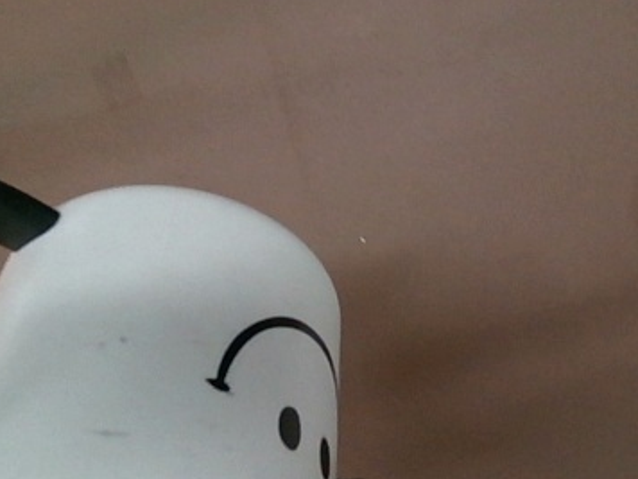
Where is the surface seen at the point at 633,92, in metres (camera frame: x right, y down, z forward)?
(0.179, -0.084, 0.383)

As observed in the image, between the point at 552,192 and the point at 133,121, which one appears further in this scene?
the point at 133,121

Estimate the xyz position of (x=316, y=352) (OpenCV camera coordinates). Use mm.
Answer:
(0, 26, 162)

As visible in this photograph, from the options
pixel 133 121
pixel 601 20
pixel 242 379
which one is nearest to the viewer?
pixel 242 379

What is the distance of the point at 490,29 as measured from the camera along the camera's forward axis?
392 millimetres

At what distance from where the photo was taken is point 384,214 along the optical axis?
407 mm

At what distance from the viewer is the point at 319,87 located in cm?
40.7

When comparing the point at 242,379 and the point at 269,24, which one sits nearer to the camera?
the point at 242,379

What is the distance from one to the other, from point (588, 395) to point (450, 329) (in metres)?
0.091

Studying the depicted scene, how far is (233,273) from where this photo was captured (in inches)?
6.13

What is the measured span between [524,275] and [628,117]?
107mm

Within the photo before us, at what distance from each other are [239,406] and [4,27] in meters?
0.375

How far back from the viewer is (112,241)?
15.5cm

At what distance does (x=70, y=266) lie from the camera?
0.152 m

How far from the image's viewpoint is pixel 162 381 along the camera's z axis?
134 millimetres

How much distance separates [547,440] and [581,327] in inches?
2.79

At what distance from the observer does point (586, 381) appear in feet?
1.299

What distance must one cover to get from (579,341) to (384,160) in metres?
0.156

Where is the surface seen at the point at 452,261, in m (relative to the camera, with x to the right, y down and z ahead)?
(0.079, 0.013, 0.403)

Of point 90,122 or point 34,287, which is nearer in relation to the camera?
point 34,287

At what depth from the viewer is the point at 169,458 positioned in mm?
124

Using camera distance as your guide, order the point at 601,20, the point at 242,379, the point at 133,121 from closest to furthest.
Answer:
the point at 242,379
the point at 601,20
the point at 133,121

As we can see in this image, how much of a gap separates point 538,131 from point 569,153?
2.1cm
